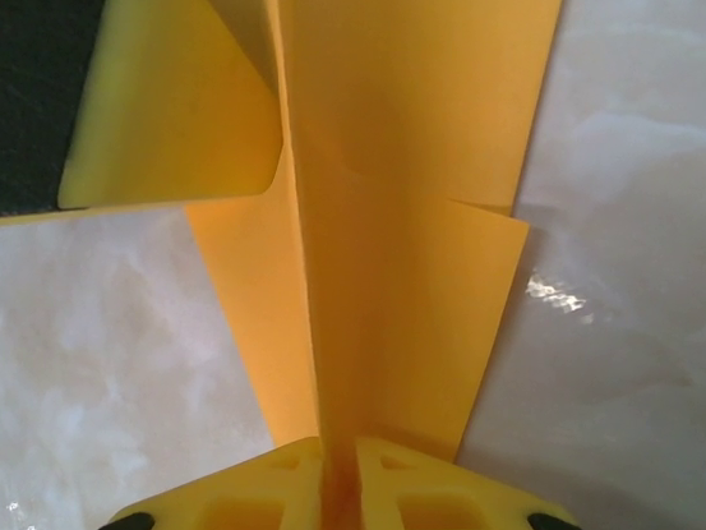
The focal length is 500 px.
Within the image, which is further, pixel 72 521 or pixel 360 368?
pixel 72 521

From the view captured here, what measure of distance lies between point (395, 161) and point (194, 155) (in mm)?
39

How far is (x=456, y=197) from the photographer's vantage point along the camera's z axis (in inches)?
3.63

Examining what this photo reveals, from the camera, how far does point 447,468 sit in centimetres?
7.6

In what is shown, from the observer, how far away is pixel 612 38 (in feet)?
0.27

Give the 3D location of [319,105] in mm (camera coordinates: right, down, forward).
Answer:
(-7, -34, 107)

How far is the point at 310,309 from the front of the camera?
0.344 feet

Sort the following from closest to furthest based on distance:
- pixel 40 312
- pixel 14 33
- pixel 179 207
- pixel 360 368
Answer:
pixel 14 33 → pixel 360 368 → pixel 179 207 → pixel 40 312

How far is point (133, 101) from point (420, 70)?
57mm

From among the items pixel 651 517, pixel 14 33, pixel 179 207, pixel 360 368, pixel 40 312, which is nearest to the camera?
pixel 14 33

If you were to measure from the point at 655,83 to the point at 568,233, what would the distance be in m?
0.03

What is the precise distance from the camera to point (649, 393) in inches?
2.97

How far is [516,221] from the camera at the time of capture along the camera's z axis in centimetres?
8.7

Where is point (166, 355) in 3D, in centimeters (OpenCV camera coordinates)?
(-4.8, 2.3, 12.8)

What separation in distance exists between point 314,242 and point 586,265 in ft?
0.17

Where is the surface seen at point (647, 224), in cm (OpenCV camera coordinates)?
(4.5, -0.6, 7.7)

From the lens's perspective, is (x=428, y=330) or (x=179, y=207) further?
(x=179, y=207)

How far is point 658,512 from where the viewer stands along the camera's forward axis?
73 millimetres

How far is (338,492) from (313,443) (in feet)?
0.03

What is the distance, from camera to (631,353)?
0.252 feet

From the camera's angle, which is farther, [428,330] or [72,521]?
[72,521]

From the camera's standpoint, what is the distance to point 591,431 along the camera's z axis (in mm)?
79
